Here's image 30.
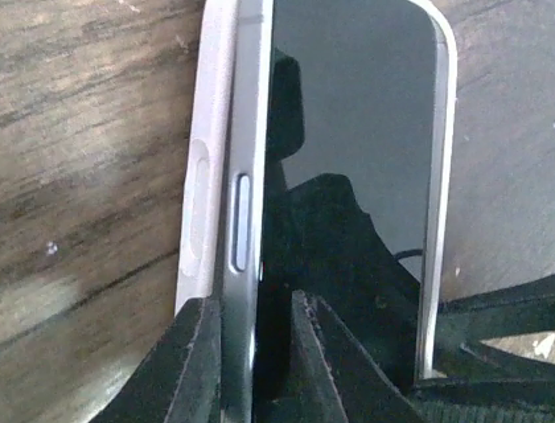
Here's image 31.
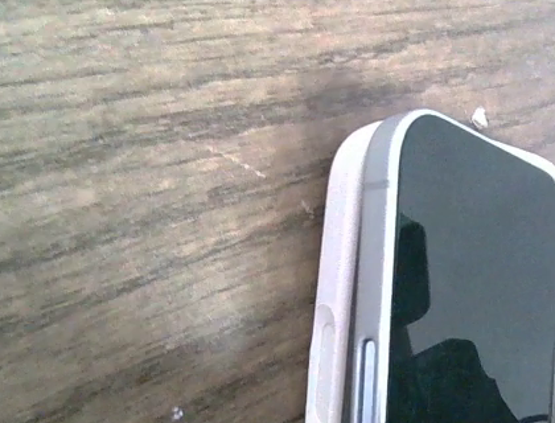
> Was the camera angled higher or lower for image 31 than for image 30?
Higher
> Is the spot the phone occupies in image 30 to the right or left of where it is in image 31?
Left
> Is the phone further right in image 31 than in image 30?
Yes
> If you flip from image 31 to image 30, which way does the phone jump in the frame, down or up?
Up
